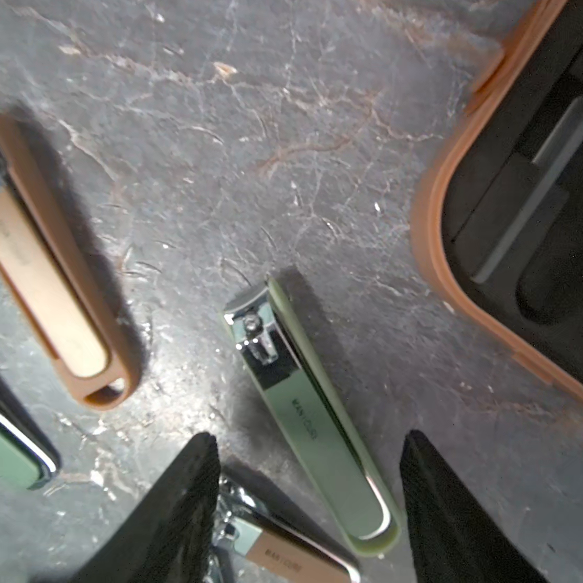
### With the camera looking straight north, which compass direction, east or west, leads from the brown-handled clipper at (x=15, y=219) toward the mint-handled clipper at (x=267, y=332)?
east

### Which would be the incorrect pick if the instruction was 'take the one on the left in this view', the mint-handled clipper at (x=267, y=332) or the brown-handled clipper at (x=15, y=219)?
the mint-handled clipper

